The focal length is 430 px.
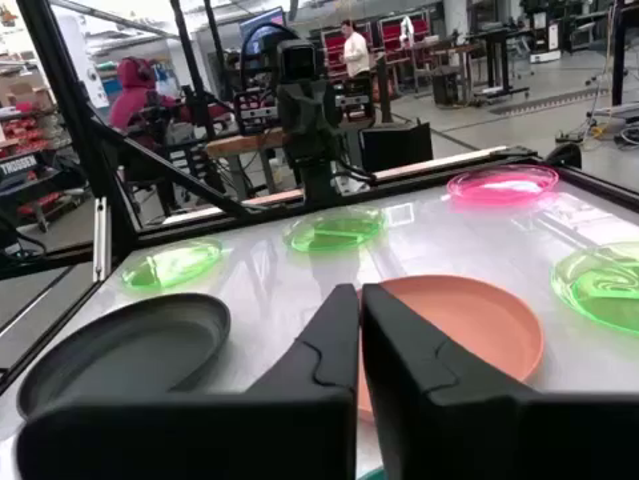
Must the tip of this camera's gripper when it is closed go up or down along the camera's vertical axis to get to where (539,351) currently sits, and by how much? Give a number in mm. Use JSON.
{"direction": "down", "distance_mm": 63}

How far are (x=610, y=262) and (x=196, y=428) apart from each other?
48.8 centimetres

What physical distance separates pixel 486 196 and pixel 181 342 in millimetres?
464

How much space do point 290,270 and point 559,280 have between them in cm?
30.7

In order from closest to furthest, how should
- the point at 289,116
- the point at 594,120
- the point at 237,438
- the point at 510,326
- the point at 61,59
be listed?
the point at 237,438 < the point at 510,326 < the point at 289,116 < the point at 61,59 < the point at 594,120

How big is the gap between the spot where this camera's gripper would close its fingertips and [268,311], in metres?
0.38

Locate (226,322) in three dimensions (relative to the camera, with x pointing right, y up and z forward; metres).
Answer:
(-0.092, -0.081, 0.427)

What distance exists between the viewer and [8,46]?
4.08m

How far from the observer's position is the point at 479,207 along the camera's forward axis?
0.63 meters

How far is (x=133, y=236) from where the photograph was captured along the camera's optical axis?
2.612 ft

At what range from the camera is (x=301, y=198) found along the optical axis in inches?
31.71

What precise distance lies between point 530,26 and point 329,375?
5.32 meters

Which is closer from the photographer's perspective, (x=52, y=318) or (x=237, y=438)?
(x=237, y=438)

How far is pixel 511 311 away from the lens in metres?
0.38

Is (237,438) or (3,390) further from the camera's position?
(3,390)

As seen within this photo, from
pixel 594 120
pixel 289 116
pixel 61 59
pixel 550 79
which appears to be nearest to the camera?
pixel 289 116

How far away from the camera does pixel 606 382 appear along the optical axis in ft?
0.96

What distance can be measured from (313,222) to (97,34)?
3.71 meters

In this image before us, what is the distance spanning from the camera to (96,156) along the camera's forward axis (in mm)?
738

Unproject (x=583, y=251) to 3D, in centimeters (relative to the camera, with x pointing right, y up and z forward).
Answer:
(27.6, -1.2, 45.1)

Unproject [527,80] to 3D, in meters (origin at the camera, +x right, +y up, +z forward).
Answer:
(2.188, 1.671, 4.542)

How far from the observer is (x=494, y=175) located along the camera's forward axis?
27.81 inches

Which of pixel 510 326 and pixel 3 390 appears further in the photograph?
pixel 3 390

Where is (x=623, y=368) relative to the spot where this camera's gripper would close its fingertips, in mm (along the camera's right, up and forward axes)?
(203, -71, 191)

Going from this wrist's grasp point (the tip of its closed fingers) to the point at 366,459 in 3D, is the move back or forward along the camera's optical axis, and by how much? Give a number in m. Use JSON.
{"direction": "forward", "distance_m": 0.167}

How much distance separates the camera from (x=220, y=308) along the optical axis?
1.492 feet
